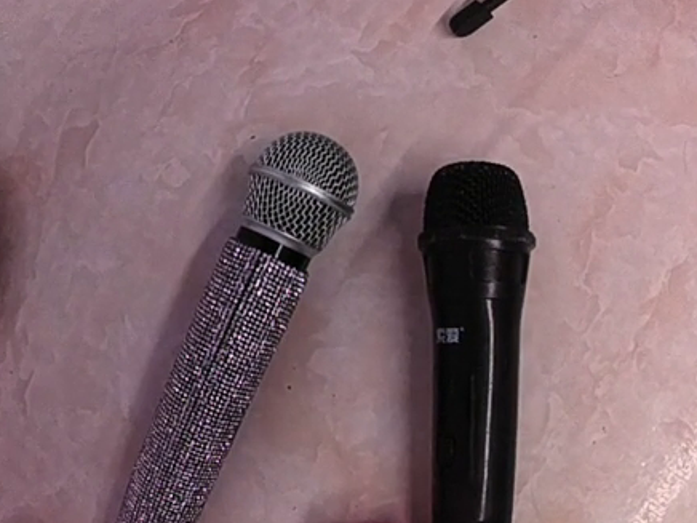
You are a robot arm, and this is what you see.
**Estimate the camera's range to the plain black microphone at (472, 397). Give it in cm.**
approximately 21.6 cm

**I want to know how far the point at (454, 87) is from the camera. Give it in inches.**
approximately 11.0 in

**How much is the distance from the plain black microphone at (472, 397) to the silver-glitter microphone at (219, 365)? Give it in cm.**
approximately 10.6 cm

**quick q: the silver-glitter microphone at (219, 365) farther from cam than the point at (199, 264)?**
no

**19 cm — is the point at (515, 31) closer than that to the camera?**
no

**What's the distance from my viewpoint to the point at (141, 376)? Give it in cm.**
approximately 28.2 cm

